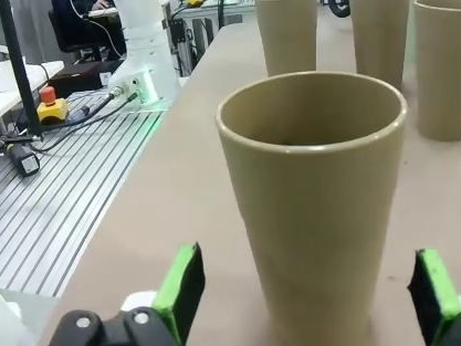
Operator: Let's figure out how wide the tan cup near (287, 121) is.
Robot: Roughly 7.3 cm.
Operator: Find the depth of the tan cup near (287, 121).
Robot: Roughly 22.7 cm.
